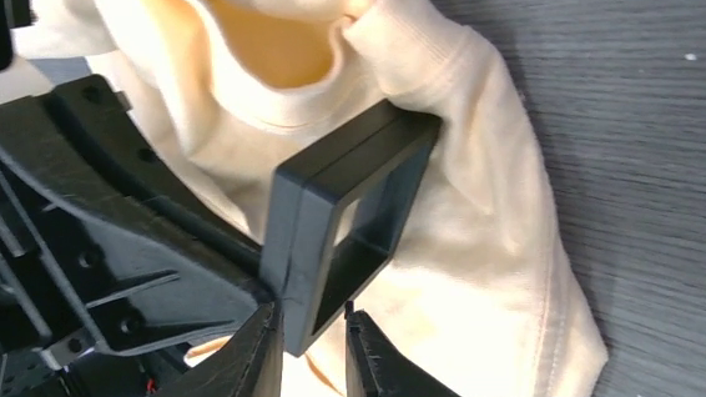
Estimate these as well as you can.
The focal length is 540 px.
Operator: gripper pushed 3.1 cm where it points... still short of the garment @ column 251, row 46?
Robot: yes
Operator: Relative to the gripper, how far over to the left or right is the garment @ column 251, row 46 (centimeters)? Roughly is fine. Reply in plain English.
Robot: The sideways correction needed to align the end effector with the garment @ column 251, row 46 is 2 cm to the left.
